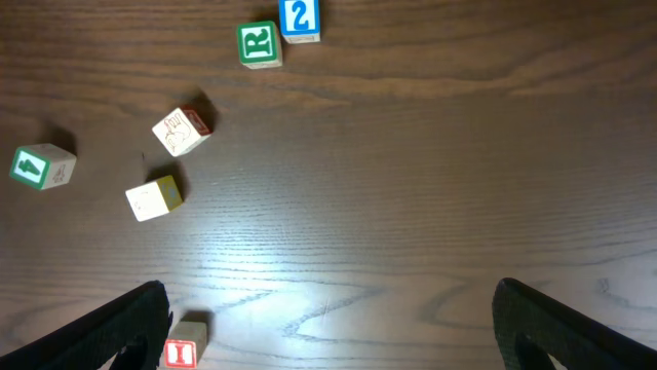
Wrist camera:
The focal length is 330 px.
(1) Estimate the true distance between the point at x=530, y=128 and the point at x=410, y=333. Give it in centimeters. Write numbers in words.
Solution: twenty-three centimetres
(2) depth of the point at x=655, y=263
Give it in centimeters. Write numbers in words.
Solution: thirty-two centimetres
(3) What's the depth of the point at x=530, y=128 in this frame? Give it in centimeters. Write numbers in words.
Solution: thirty centimetres
(4) Check: the point at x=44, y=81 nearer than 22 centimetres to camera? Yes or no?
Solution: no
(5) how far away is the point at x=64, y=133 from the camera in this shot
Give it in centimeters. Write numbers in words.
Solution: thirty-one centimetres
(6) Tell me the distance from the viewpoint to the point at x=541, y=69. Give it in centimeters. Write numbers in words.
Solution: twenty-nine centimetres
(7) Tell me the distance between the camera and the point at x=410, y=333. Give it in centimeters. Write numbers in words.
Solution: thirty-four centimetres
